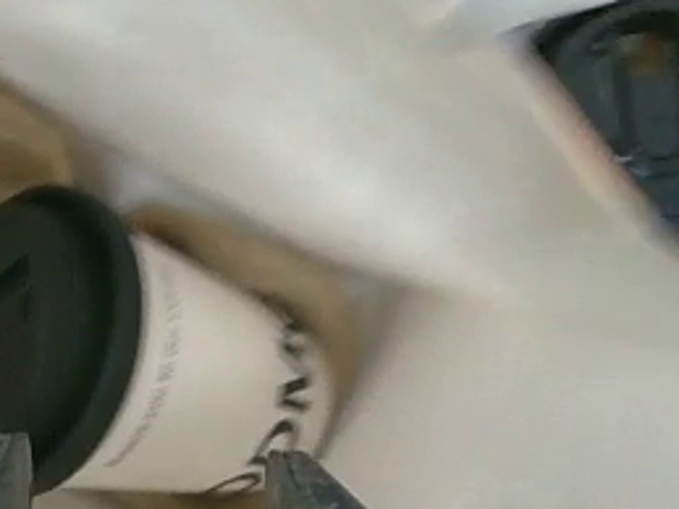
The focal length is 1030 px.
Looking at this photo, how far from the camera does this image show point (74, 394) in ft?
0.79

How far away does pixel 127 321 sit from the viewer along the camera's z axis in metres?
0.25

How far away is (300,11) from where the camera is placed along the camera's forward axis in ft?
0.57

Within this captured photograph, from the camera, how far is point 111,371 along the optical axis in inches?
9.59

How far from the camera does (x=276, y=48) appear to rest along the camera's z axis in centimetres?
18.4
